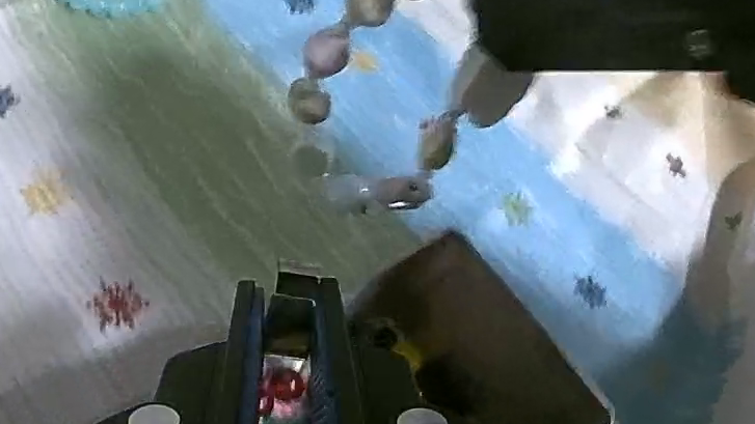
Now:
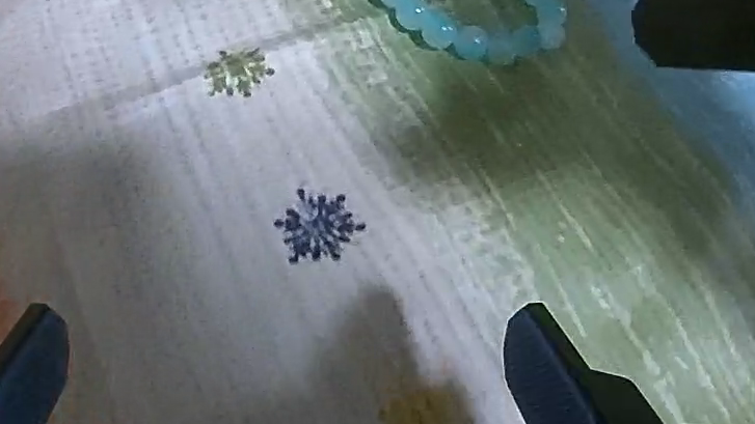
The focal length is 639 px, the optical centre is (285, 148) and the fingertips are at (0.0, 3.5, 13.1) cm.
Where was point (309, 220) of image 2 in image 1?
out of view
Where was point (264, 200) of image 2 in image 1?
out of view
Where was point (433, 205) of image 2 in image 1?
[62, 91]
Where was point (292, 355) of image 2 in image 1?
out of view
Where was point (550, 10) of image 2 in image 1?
out of view
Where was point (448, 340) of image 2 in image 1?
[62, 156]
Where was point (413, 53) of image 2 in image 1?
[63, 13]
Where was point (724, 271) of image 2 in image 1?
[270, 139]
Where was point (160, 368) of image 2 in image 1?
out of view
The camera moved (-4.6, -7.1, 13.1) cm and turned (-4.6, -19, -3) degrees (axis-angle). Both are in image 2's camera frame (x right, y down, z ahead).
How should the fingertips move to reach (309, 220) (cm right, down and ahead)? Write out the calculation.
Same point in image 1: out of view, so can't triangulate
Estimated depth ≈ 17.4 cm
Right of the camera = (x − centre x) × depth / focal length = (309 − 285) × 17.4 / 639 = 0.7 cm
Down from the camera = (y − centre y) × depth / focal length = (220 − 148) × 17.4 / 639 = 2.0 cm
Offset = (right, down, depth) − fingertips = (0.7, 2.0, 17.4) − (0.0, 3.5, 13.1) = (0.7, -1.5, 4.3) cm
Is that point where the fingertips would close? no
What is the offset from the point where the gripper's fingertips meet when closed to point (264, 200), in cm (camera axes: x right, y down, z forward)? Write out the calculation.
Same point in image 1: out of view, so can't triangulate
Estimated depth ≈ 17.7 cm
Right of the camera = (x − centre x) × depth / focal length = (264 − 285) × 17.7 / 639 = -0.6 cm
Down from the camera = (y − centre y) × depth / focal length = (200 − 148) × 17.7 / 639 = 1.4 cm
Offset = (right, down, depth) − fingertips = (-0.6, 1.4, 17.7) − (0.0, 3.5, 13.1) = (-0.6, -2.1, 4.6) cm
Is that point where the fingertips would close? no
